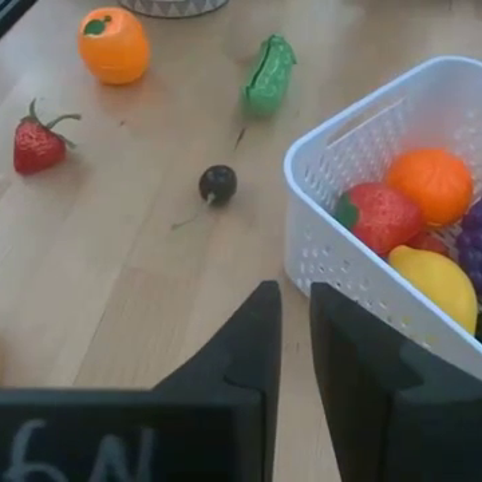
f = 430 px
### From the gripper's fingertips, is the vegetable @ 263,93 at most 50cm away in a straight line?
yes

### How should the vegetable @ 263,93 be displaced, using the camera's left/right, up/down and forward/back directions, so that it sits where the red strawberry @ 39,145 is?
14.4cm left / 4.6cm down / 3.8cm back

